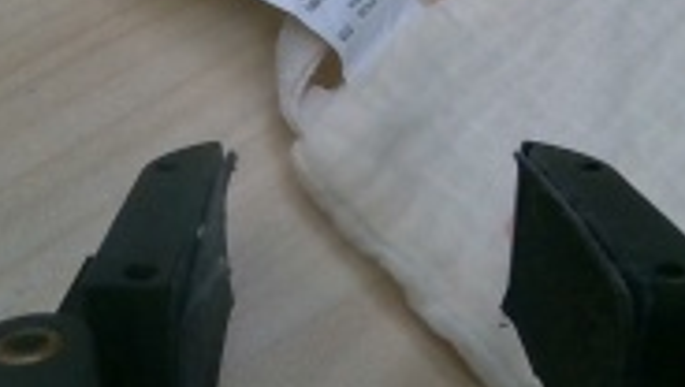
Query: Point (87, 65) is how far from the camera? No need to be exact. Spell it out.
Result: five inches
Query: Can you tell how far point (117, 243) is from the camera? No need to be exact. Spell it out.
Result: three inches
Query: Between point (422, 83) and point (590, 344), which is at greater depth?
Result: point (422, 83)
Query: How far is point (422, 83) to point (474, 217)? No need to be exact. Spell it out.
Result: one inch
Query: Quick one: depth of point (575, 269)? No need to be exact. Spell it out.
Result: three inches
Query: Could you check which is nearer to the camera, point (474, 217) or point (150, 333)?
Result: point (150, 333)
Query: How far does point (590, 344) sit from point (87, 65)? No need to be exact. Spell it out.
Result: four inches
